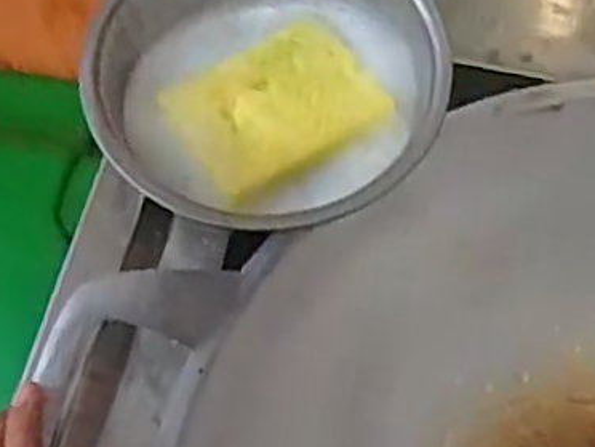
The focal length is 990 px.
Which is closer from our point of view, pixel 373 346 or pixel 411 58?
pixel 411 58

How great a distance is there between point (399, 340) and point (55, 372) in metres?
0.215

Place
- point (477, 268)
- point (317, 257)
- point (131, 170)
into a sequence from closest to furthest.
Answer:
1. point (131, 170)
2. point (317, 257)
3. point (477, 268)

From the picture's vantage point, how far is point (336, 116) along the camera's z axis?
506 mm

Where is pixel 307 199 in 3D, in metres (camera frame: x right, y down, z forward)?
(0.005, -0.012, 0.487)

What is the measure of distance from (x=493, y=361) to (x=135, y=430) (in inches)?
9.34

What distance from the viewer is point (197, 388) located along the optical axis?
488 mm

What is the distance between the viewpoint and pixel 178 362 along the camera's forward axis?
495 mm

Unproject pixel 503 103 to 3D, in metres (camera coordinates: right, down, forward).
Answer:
(0.116, -0.068, 0.556)

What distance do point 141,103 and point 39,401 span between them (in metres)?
0.167

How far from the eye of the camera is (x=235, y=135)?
0.501 meters

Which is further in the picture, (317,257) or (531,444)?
(531,444)

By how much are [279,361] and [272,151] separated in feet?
0.372

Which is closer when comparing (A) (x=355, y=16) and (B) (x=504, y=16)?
(A) (x=355, y=16)

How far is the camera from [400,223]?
562 mm

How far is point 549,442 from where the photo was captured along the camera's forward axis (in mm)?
605

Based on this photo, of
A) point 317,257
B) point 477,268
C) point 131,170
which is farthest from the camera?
point 477,268

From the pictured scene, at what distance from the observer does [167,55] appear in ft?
1.776

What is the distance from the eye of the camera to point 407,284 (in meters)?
0.574

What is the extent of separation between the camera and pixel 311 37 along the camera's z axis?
53.3 centimetres

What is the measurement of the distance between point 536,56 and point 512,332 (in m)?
0.167

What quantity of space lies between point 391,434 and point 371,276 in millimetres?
97

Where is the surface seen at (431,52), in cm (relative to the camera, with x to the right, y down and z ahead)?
(6.7, -8.6, 49.4)
